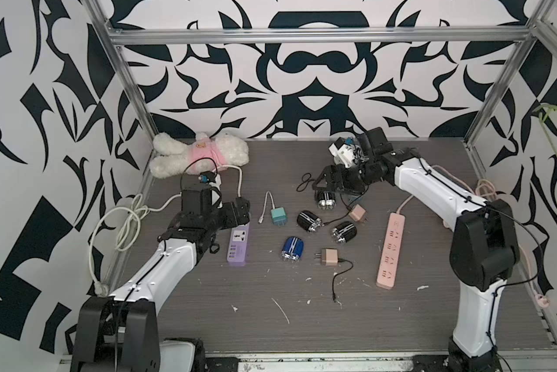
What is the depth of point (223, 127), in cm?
121.9
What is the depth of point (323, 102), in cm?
114.3
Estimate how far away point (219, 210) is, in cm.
78.6
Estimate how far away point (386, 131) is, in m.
1.245
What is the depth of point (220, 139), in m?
1.075
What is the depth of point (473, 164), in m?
1.199
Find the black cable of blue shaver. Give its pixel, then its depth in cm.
(340, 259), 92.1 cm
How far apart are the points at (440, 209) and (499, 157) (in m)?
0.683
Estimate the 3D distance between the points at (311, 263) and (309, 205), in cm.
19.3
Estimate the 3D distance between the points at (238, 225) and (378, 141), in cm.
38.6
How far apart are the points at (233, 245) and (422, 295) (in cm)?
52.8
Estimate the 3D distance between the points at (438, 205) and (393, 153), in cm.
15.8
